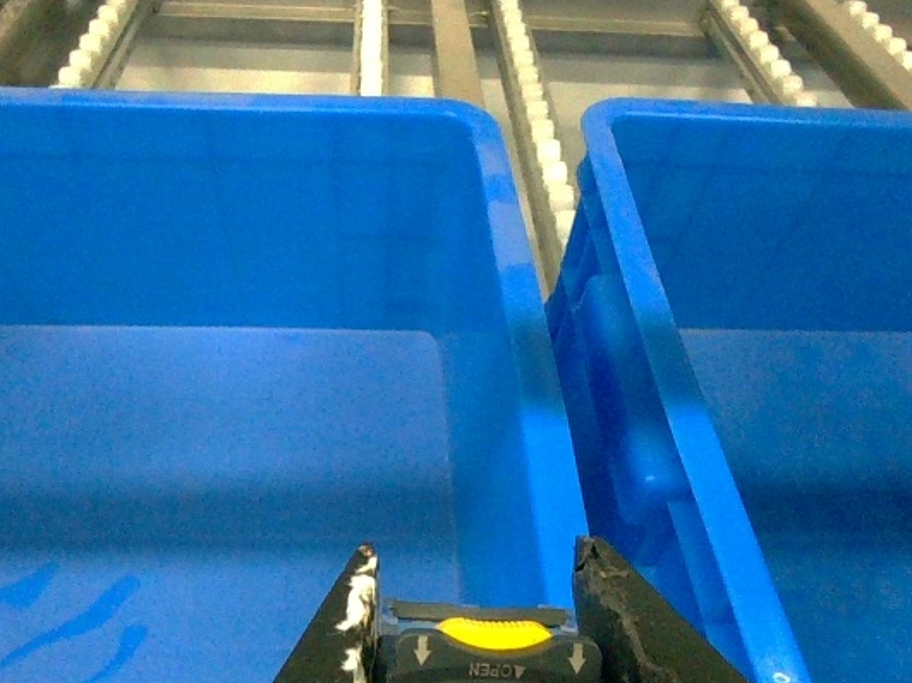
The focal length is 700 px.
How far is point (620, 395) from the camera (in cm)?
25.9
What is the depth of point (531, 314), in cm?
26.4
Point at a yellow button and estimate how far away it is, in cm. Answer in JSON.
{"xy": [500, 635], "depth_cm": 8.6}
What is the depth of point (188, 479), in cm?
39.3
